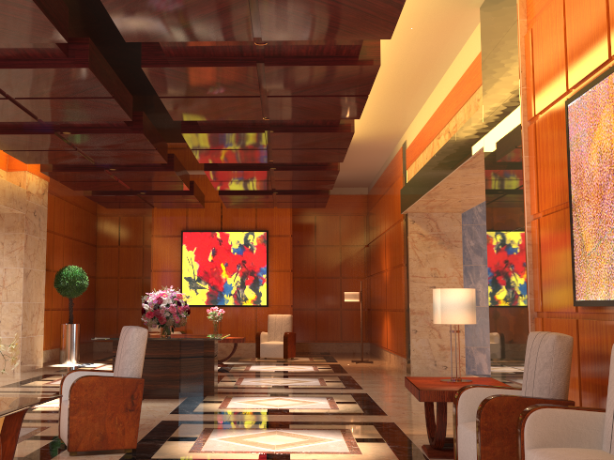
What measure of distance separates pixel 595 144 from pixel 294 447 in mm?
3283

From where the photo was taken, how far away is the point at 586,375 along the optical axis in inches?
230

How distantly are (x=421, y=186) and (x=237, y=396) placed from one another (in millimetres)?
4211

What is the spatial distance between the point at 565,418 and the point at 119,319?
57.4 feet

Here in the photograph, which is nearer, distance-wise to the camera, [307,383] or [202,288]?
[307,383]

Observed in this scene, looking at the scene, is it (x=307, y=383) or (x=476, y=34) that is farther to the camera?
(x=307, y=383)

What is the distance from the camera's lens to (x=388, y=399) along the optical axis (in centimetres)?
1034

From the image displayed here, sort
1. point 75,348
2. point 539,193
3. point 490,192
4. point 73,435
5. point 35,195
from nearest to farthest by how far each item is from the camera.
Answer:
point 73,435 < point 539,193 < point 490,192 < point 35,195 < point 75,348

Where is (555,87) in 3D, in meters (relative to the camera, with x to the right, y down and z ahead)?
(1.88, -1.08, 6.43)

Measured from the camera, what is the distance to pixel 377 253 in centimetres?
1872

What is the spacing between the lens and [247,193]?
16.1 m

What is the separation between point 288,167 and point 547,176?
698 cm

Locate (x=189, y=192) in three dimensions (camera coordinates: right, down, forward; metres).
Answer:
(-2.29, -0.72, 16.06)

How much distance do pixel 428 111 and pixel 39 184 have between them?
7.31 metres

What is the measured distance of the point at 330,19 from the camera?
627 centimetres

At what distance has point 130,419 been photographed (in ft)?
20.9

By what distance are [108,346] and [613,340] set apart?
56.4ft

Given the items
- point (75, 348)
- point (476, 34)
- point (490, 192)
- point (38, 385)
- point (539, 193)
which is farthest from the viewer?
point (75, 348)

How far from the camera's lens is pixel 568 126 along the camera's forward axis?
5974 mm

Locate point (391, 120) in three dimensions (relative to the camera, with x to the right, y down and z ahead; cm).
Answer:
(139, -180, 1377)

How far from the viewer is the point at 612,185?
5.20m

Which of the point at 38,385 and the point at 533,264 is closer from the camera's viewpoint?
the point at 533,264

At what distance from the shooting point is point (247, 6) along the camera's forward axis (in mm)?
5958
